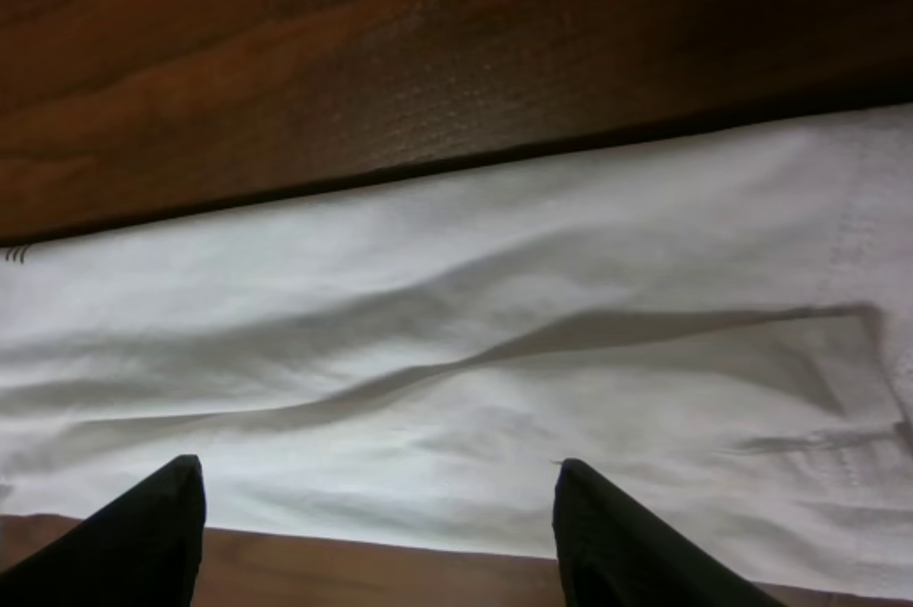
Find: distance between gripper tips and the white cloth near (x=394, y=341).
a: 100 mm
b: 67 mm
c: 30 mm
d: 45 mm

a: 100 mm

